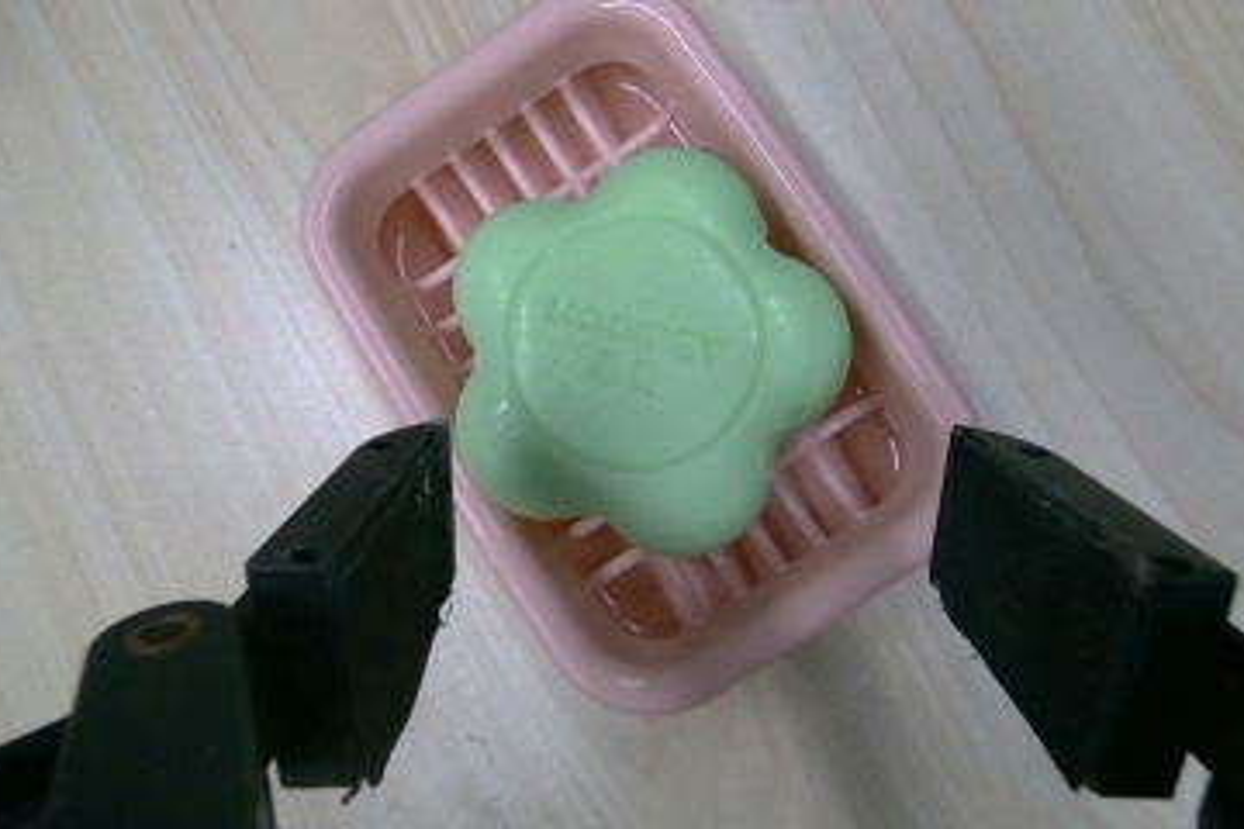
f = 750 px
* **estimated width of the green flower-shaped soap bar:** 2.2 inches
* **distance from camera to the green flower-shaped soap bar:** 4.4 inches
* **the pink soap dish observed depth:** 5.9 inches
